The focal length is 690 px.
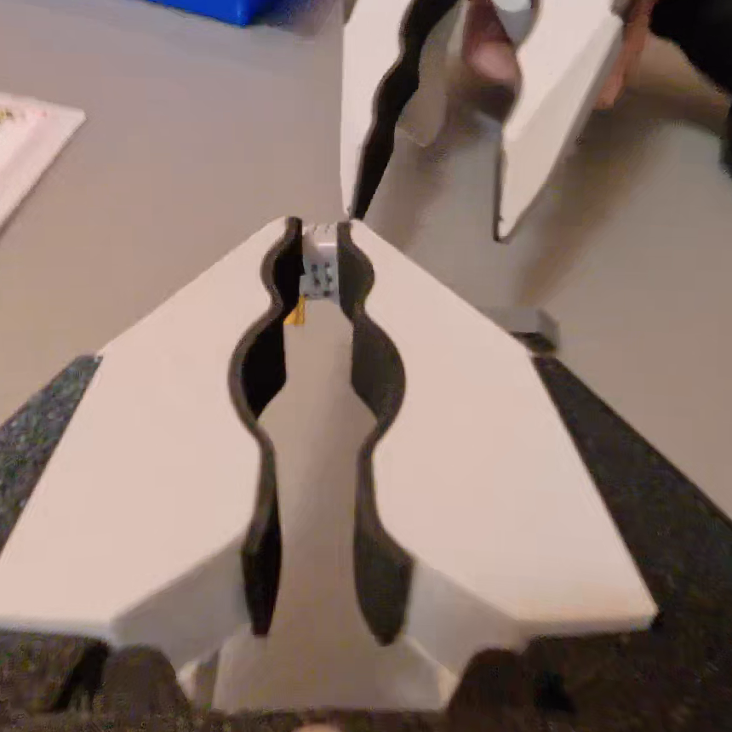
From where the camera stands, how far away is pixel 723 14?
247 mm

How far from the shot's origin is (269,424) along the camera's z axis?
0.20m

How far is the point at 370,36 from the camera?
20.2 centimetres

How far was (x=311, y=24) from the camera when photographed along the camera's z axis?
1.019 ft

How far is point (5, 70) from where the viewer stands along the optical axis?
26.8cm

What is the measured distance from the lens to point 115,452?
0.08 meters

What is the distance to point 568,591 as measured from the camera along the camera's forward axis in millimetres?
71
